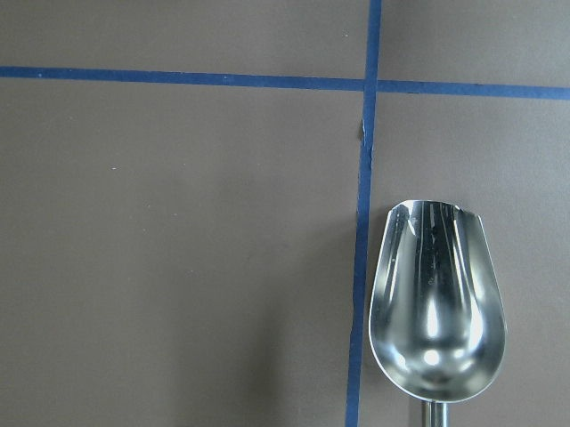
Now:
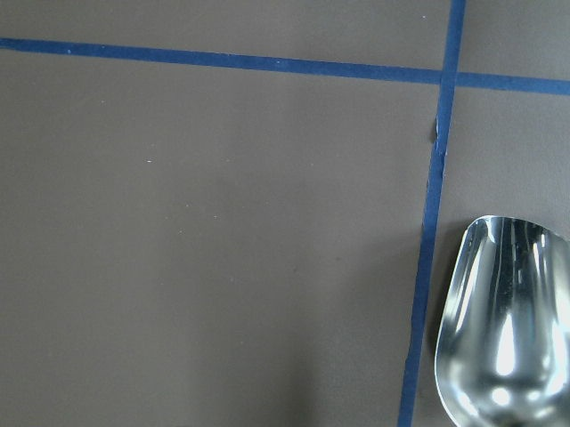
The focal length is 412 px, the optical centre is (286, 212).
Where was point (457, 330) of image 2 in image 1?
[389, 302]
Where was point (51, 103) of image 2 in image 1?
[24, 121]
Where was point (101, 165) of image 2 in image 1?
[71, 173]
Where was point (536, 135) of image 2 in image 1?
[447, 130]
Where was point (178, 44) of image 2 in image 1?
[137, 66]
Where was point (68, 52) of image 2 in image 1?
[39, 76]
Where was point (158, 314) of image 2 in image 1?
[125, 306]
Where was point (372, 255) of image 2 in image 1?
[315, 241]
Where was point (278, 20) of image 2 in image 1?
[223, 42]
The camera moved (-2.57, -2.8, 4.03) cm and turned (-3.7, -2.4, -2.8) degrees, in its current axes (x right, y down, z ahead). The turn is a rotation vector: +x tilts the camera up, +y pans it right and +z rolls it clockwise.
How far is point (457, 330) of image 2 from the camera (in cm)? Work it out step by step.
Match in image 1: (389, 302)
Lens distortion: small
Corrected for the turn = (389, 302) rotated by (3.7, 2.4, 2.8) degrees = (402, 281)
Disparity in x = 402 - 457 = -55 px
Pixels from centre = 402 - 286 = 116 px
Depth = (focal length * move right - pixels from centre * move ahead) / disparity = (412 * (-2.57) - 116 * 4.03) / (-55) = (-1058.84 - 467.48) / (-55) = -1526.32 / (-55) = 27.8 cm
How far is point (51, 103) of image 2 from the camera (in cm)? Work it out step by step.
Match in image 1: (24, 121)
Lens distortion: small
Corrected for the turn = (24, 121) rotated by (3.7, 2.4, 2.8) degrees = (49, 83)
Disparity in y = 83 - 103 = -20 px
Pixels from centre = 83 - 212 = -129 px
Depth = (focal length * move down - pixels from centre * move ahead) / disparity = (412 * (-2.8) - (-129) * 4.03) / (-20) = (-1153.6 - (-519.87)) / (-20) = -633.73 / (-20) = 31.7 cm
